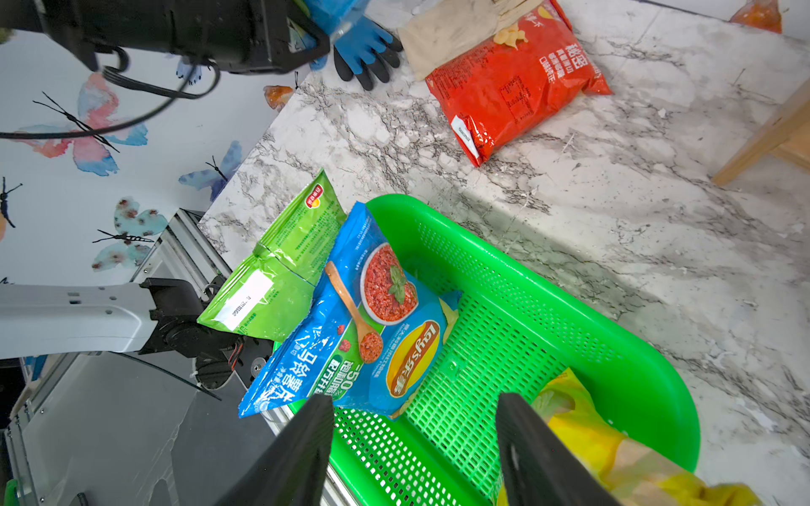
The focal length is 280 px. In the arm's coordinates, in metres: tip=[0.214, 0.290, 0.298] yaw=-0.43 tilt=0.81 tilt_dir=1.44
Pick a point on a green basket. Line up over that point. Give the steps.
Green basket: at (527, 332)
Where the gripper would land: (475, 365)
Error right in the picture ≈ 0.065 m
Error up in the picture ≈ 0.035 m
Picture right, in the arm's axes = (cos(yaw), sin(yaw)) = (cos(-0.43), sin(-0.43)) = (0.909, -0.417)
Picture up, in the arm's axes = (-sin(yaw), cos(yaw)) = (0.417, 0.909)
Move = error right × picture right + error up × picture up = 0.065 × (0.909, -0.417) + 0.035 × (0.417, 0.909) = (0.074, 0.005) m
Goal = tip + move = (0.214, 0.290) + (0.074, 0.005) = (0.288, 0.295) m
Length of the move = √(0.074² + 0.005²) = 0.074 m
Lined up before moving (within 0.02 m)? 0.074 ≥ 0.02, so no
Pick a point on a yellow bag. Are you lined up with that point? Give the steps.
Yellow bag: at (645, 480)
Where the gripper would land: (475, 365)
Error right in the picture ≈ 0.104 m
Error up in the picture ≈ -0.048 m
Picture right, in the arm's axes = (cos(yaw), sin(yaw)) = (cos(-0.43), sin(-0.43)) = (0.909, -0.417)
Picture up, in the arm's axes = (-sin(yaw), cos(yaw)) = (0.417, 0.909)
Move = error right × picture right + error up × picture up = 0.104 × (0.909, -0.417) + (-0.048) × (0.417, 0.909) = (0.075, -0.087) m
Goal = tip + move = (0.214, 0.290) + (0.075, -0.087) = (0.289, 0.203) m
Length of the move = √(0.075² + (-0.087)²) = 0.115 m
Lined up (within 0.02 m)? 0.115 ≥ 0.02, so no
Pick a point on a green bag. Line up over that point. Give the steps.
Green bag: at (260, 304)
Where the gripper would land: (475, 365)
Error right in the picture ≈ -0.172 m
Error up in the picture ≈ 0.052 m
Picture right, in the arm's axes = (cos(yaw), sin(yaw)) = (cos(-0.43), sin(-0.43)) = (0.909, -0.417)
Picture up, in the arm's axes = (-sin(yaw), cos(yaw)) = (0.417, 0.909)
Move = error right × picture right + error up × picture up = -0.172 × (0.909, -0.417) + 0.052 × (0.417, 0.909) = (-0.135, 0.119) m
Goal = tip + move = (0.214, 0.290) + (-0.135, 0.119) = (0.079, 0.409) m
Length of the move = √((-0.135)² + 0.119²) = 0.180 m
Lined up before moving (within 0.02 m)? 0.180 ≥ 0.02, so no
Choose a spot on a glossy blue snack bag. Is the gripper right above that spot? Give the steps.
Glossy blue snack bag: at (369, 373)
Where the gripper would land: (475, 365)
Error right in the picture ≈ -0.077 m
Error up in the picture ≈ -0.001 m
Picture right, in the arm's axes = (cos(yaw), sin(yaw)) = (cos(-0.43), sin(-0.43)) = (0.909, -0.417)
Picture up, in the arm's axes = (-sin(yaw), cos(yaw)) = (0.417, 0.909)
Move = error right × picture right + error up × picture up = -0.077 × (0.909, -0.417) + (-0.001) × (0.417, 0.909) = (-0.070, 0.031) m
Goal = tip + move = (0.214, 0.290) + (-0.070, 0.031) = (0.144, 0.321) m
Length of the move = √((-0.070)² + 0.031²) = 0.077 m
Lined up (within 0.02 m)? 0.077 ≥ 0.02, so no
